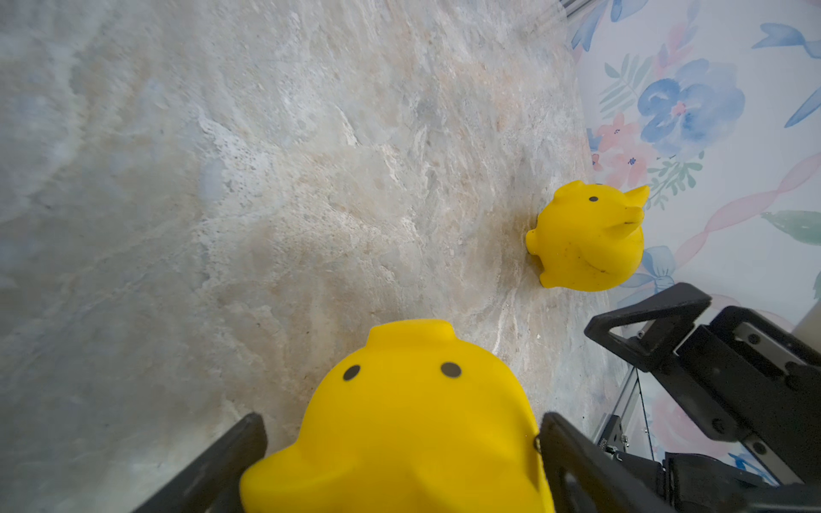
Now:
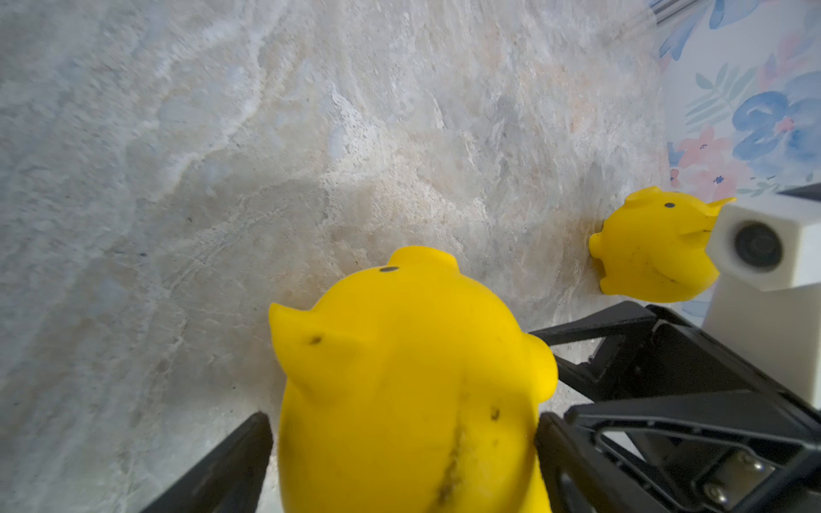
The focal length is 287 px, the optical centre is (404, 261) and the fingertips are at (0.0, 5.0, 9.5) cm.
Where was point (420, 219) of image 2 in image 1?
[338, 253]
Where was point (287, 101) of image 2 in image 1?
[128, 137]
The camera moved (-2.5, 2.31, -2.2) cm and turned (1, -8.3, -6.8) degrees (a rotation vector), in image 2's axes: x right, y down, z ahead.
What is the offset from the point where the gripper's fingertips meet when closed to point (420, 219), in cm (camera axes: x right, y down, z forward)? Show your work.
In image 1: (338, 253)
Lens distortion: small
Corrected for the turn = (338, 253) rotated by (-1, 8.3, 6.8) degrees = (382, 253)
Shift in x = 382 - 420 = -38 px
Pixels from centre = 382 - 404 = -22 px
Depth = (focal length * move right - pixels from centre * move ahead) / shift = (287 * (-2.5) - (-22) * (-2.2)) / (-38) = (-717.5 - 48.4) / (-38) = -765.9 / (-38) = 20.2 cm
Right of the camera: about 1.1 cm
Down from the camera: about -2.8 cm
Offset = (right, down, depth) - fingertips = (1.1, -2.8, 20.2) - (0.0, 5.0, 9.5) = (1.1, -7.8, 10.7) cm
If I closed now, would that point be between the fingertips? no
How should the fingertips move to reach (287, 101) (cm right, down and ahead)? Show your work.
In image 1: (128, 137)
Lens distortion: small
Corrected for the turn = (128, 137) rotated by (-1, 8.3, 6.8) degrees = (214, 130)
Shift in x = 214 - 287 = -73 px
Pixels from centre = 214 - 404 = -190 px
Depth = (focal length * move right - pixels from centre * move ahead) / shift = (287 * (-2.5) - (-190) * (-2.2)) / (-73) = (-717.5 - 418) / (-73) = -1135.5 / (-73) = 15.6 cm
Right of the camera: about -6.4 cm
Down from the camera: about -8.2 cm
Offset = (right, down, depth) - fingertips = (-6.4, -8.2, 15.6) - (0.0, 5.0, 9.5) = (-6.4, -13.2, 6.1) cm
If I closed now, would that point be between the fingertips? no
